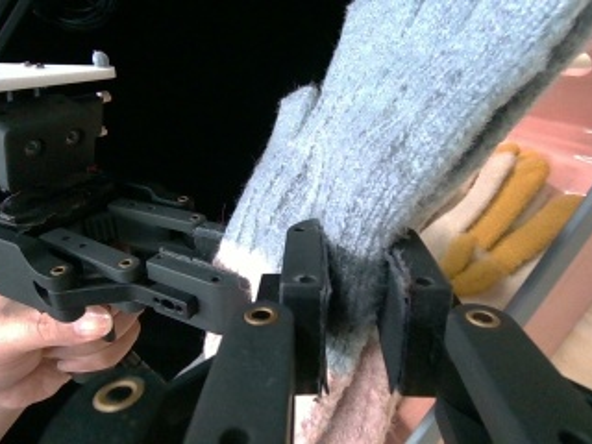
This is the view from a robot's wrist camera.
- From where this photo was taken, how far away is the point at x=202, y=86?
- 0.801 m
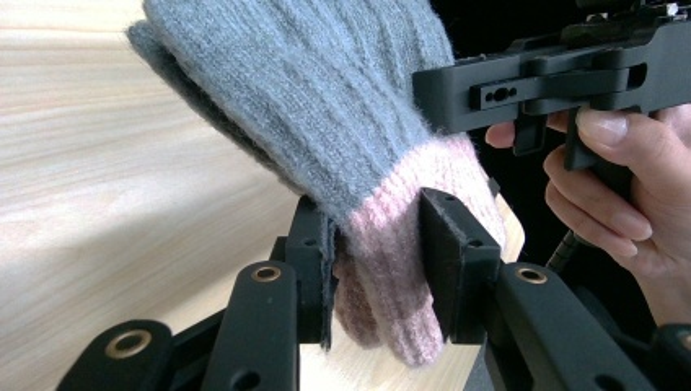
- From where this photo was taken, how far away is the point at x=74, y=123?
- 0.196 m
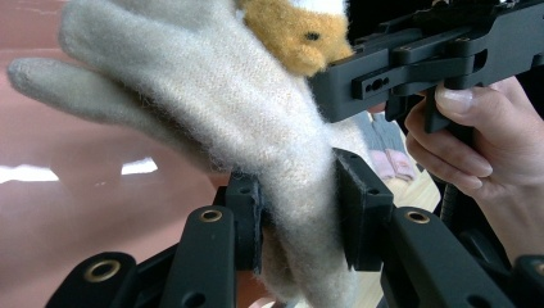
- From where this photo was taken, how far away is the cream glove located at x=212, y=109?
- 0.077 m
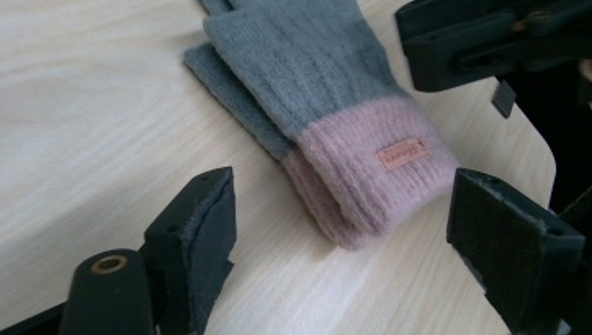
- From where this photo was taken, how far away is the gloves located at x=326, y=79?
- 0.185 m
